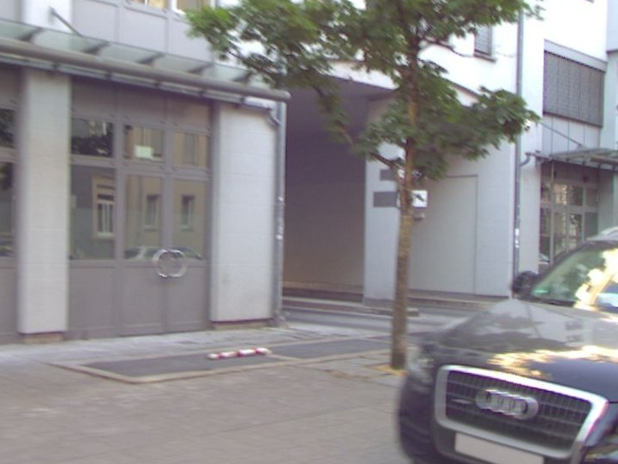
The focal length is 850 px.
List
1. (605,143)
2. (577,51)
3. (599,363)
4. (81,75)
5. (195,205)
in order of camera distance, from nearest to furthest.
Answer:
1. (599,363)
2. (81,75)
3. (195,205)
4. (577,51)
5. (605,143)

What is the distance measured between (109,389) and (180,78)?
190 inches

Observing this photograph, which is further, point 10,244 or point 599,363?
point 10,244

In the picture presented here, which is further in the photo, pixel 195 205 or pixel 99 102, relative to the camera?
pixel 195 205

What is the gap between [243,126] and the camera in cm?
1336

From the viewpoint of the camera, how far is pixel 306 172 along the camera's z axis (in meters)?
24.2

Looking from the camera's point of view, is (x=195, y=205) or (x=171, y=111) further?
(x=195, y=205)

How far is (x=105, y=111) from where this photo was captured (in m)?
11.5

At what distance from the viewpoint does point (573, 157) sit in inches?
887

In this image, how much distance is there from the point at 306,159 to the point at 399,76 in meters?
12.7

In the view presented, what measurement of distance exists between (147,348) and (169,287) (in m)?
2.35

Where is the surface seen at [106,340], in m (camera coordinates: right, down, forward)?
(-2.66, 1.37, 10.88)

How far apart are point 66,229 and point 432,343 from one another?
23.6 ft

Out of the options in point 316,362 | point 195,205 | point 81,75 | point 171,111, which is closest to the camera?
point 316,362

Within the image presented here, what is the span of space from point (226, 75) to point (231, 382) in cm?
501

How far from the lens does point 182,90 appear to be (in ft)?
41.2

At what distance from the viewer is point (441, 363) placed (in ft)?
15.4

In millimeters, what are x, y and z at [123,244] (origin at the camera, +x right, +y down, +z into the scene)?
(-2627, 176, 11737)

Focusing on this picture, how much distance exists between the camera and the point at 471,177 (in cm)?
2093

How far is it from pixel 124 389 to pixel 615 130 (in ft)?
63.9

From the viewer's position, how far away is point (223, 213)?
42.9ft

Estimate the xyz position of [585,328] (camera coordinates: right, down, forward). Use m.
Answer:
(1.42, 0.48, 4.69)

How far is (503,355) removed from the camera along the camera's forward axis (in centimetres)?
439
